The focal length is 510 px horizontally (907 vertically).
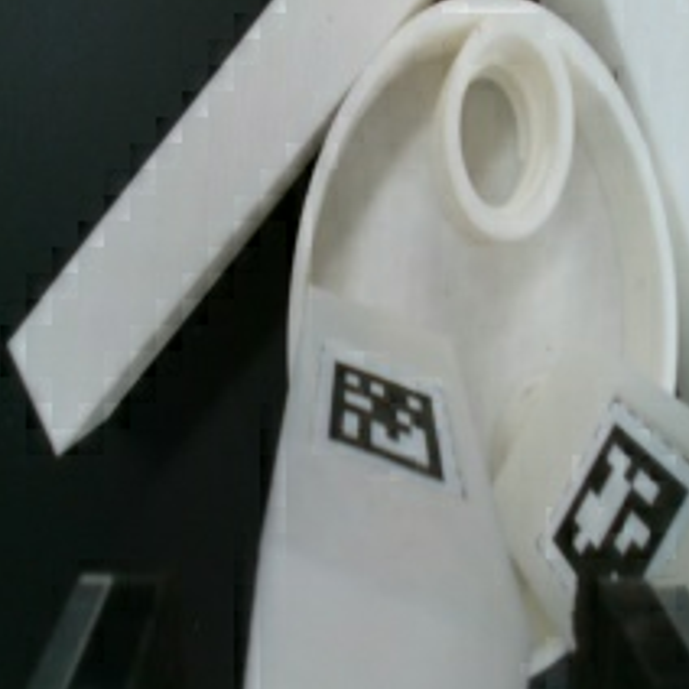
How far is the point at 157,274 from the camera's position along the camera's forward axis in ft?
0.418

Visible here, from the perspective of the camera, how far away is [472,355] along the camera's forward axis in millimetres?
153

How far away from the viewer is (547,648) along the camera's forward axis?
134 mm

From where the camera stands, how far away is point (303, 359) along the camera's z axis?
106 millimetres

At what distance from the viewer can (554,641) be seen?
0.440ft

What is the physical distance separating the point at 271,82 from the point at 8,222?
9.1cm

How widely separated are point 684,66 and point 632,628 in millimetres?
93

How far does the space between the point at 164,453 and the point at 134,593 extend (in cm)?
8.8

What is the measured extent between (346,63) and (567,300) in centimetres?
7.7

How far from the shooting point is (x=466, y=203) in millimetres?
129

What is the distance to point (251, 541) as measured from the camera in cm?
16.4

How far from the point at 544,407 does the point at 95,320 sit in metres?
0.113

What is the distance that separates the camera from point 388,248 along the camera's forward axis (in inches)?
5.91

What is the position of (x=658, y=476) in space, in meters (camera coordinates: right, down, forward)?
(0.060, 0.014, 0.099)

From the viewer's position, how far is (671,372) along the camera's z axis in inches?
5.34

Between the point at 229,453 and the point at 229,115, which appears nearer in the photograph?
the point at 229,115

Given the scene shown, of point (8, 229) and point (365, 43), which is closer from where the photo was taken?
point (365, 43)

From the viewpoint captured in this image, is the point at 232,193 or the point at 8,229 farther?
the point at 8,229

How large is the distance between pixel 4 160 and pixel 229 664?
0.364 ft

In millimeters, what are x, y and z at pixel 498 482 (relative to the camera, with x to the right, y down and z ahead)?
(40, 20, 133)

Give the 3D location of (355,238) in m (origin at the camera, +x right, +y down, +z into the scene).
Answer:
(0.003, -0.017, 0.149)
